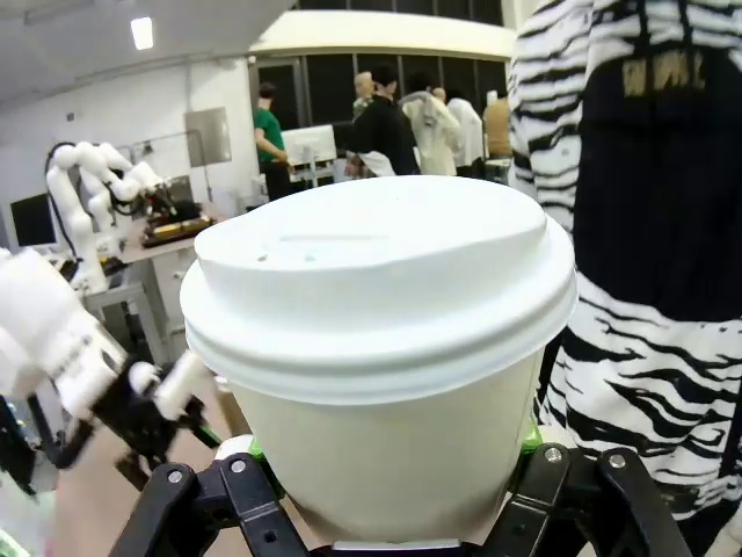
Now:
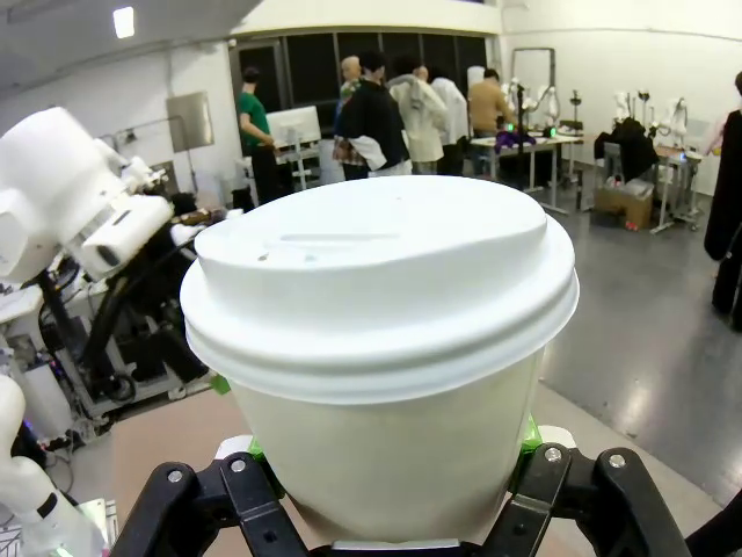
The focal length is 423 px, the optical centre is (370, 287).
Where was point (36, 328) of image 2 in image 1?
hidden
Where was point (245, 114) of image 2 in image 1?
[259, 129]
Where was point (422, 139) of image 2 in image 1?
[434, 157]
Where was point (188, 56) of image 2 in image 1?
[207, 71]
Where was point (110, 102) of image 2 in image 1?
[129, 114]
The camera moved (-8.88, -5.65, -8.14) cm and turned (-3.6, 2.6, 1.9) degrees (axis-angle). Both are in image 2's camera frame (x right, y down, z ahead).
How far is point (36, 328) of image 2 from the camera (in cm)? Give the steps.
In image 1: hidden, so can't triangulate
Estimated depth ≈ 171.8 cm
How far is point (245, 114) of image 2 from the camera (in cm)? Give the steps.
In image 1: (259, 129)
Lens distortion: too large to triangulate
Estimated depth ≈ 389.0 cm
